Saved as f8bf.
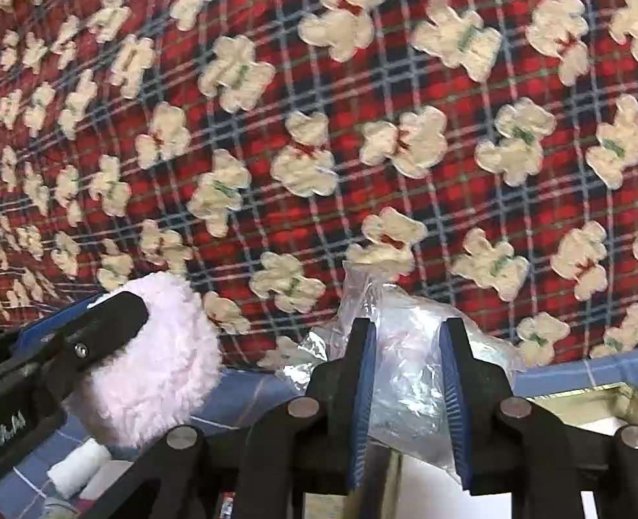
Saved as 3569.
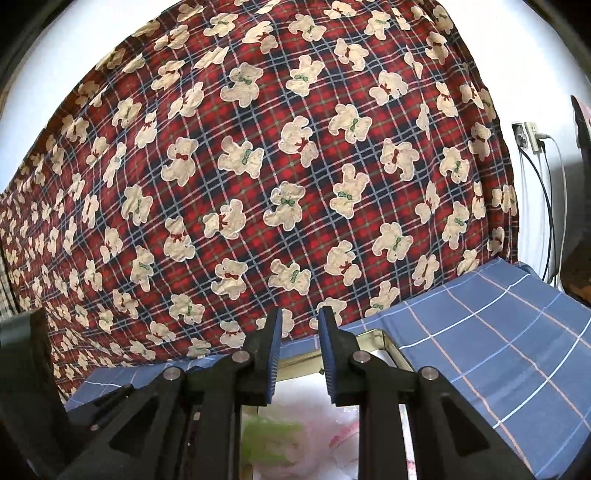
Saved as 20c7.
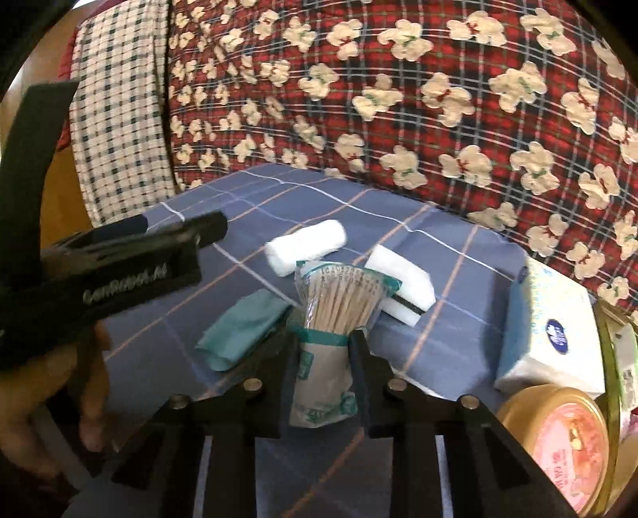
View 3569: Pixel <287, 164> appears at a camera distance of 319 mm.
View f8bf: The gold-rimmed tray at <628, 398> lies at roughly 230 mm from the camera.
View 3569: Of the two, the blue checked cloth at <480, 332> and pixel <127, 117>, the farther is pixel <127, 117>.
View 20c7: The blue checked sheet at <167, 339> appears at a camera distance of 163 mm.
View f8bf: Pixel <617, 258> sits 303 mm from the camera.
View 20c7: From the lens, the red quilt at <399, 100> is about 262 mm away.
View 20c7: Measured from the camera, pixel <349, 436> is 119 mm away.
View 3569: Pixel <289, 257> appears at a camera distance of 365 mm.
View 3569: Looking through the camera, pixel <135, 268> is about 333 mm away.
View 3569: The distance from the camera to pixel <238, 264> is 355 mm.
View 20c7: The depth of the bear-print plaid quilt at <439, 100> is 229 mm.
